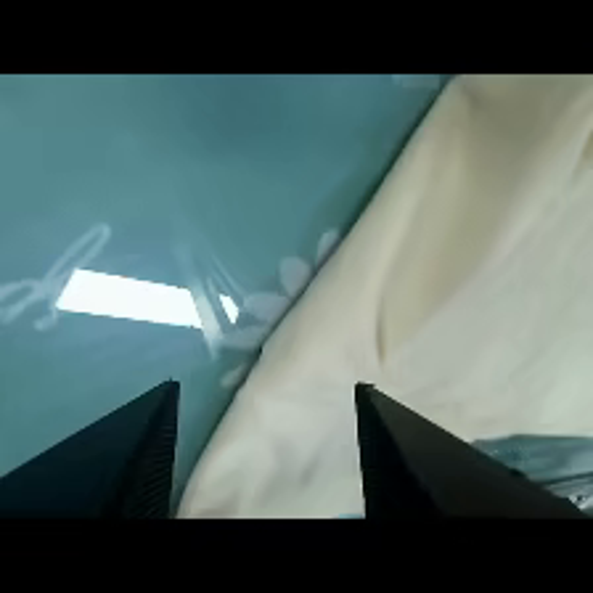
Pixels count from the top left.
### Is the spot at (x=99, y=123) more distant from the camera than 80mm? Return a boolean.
True

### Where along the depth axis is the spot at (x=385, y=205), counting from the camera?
About 26cm.

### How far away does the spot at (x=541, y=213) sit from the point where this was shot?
About 32cm.

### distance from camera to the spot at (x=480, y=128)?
About 26cm.

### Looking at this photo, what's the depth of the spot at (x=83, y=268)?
About 21cm.

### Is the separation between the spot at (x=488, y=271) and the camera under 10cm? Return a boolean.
False

